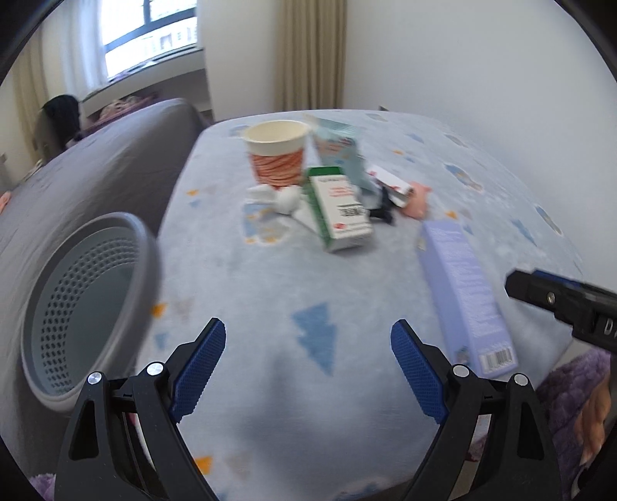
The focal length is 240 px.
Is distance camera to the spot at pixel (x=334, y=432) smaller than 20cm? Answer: yes
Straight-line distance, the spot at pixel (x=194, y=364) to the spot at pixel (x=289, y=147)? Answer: about 20.6cm
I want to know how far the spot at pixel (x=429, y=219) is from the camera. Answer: about 25.4cm
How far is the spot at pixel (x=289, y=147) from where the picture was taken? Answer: about 21.6cm
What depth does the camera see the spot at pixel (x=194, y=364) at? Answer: about 7.6cm
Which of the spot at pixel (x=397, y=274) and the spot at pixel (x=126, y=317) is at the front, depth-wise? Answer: the spot at pixel (x=126, y=317)
